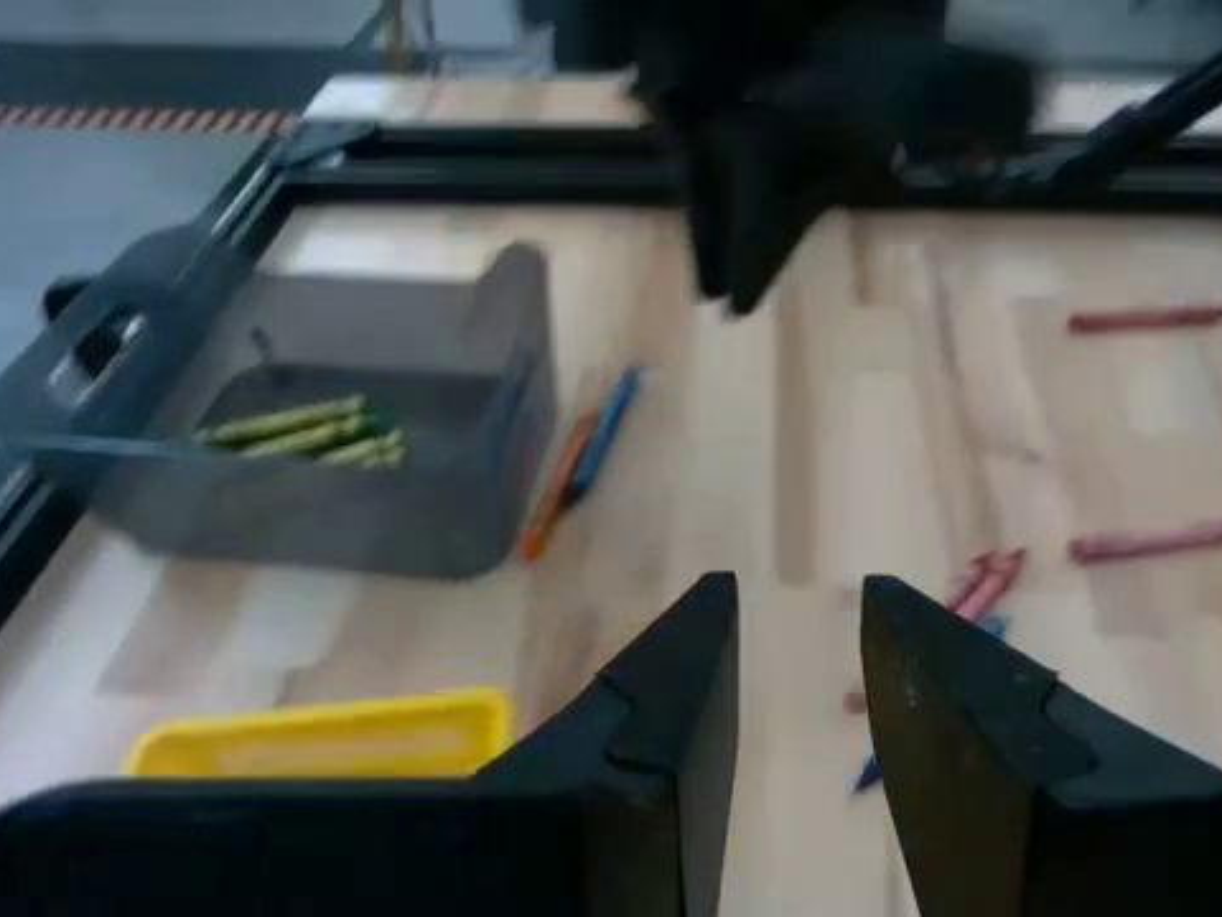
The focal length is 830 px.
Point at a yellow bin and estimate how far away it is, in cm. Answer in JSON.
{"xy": [411, 737], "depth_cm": 25.9}
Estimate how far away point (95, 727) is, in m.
0.307
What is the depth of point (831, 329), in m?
0.449
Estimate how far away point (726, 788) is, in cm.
8.8
